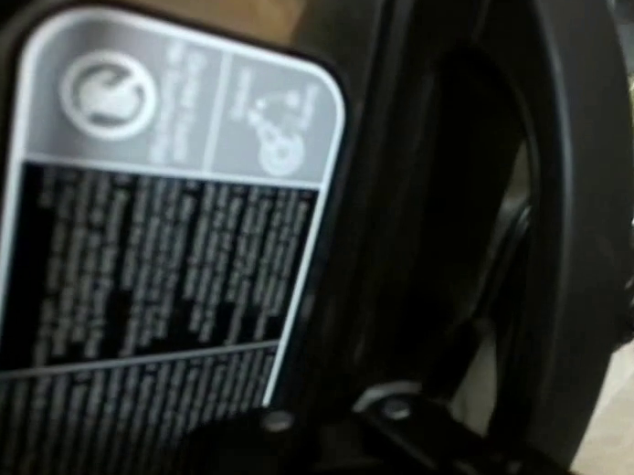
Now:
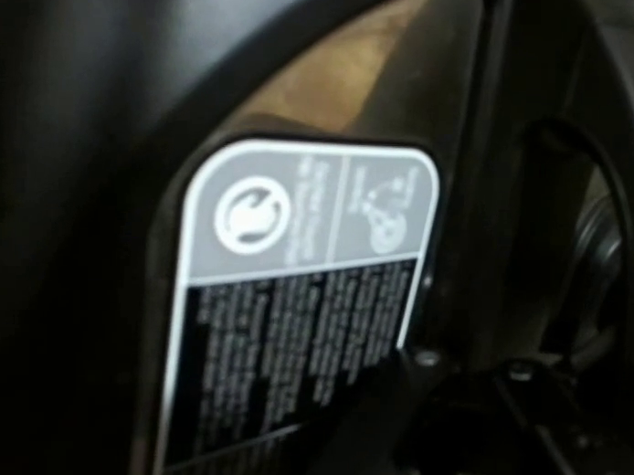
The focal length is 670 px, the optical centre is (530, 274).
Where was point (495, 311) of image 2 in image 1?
[425, 275]
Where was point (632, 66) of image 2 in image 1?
[555, 3]
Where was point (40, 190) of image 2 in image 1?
out of view
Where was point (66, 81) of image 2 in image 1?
out of view
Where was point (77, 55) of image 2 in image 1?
out of view
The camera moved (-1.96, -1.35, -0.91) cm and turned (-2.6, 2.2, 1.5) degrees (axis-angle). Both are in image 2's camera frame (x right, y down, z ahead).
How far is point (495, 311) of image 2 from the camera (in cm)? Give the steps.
In image 1: (425, 275)
Lens distortion: small
With the camera's turn undone = (425, 275) rotated by (2.6, -2.2, -1.5) degrees = (398, 248)
Disparity in x = 398 - 495 = -97 px
Pixels from centre = 398 - 530 = -132 px
Depth = (focal length * move right - pixels from centre * move ahead) / disparity = (670 * (-1.96) - (-132) * (-0.91)) / (-97) = (-1313.2 - 120.12) / (-97) = -1433.32 / (-97) = 14.8 cm
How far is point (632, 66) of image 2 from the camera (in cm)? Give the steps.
In image 1: (555, 3)
Lens distortion: small
With the camera's turn undone = (555, 3) rotated by (2.6, -2.2, -1.5) degrees = (522, -33)
Disparity in x = 522 - 632 = -110 px
Pixels from centre = 522 - 530 = -8 px
Depth = (focal length * move right - pixels from centre * move ahead) / disparity = (670 * (-1.96) - (-8) * (-0.91)) / (-110) = (-1313.2 - 7.28) / (-110) = -1320.48 / (-110) = 12.0 cm
